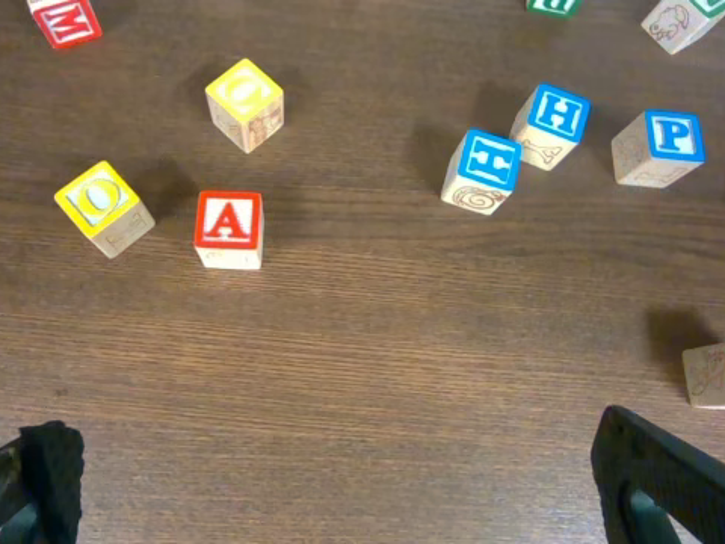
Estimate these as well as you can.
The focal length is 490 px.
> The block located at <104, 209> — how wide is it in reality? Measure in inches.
Close to 1.6in.
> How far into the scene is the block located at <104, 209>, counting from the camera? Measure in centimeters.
The camera is 23.4cm from the block located at <104, 209>.
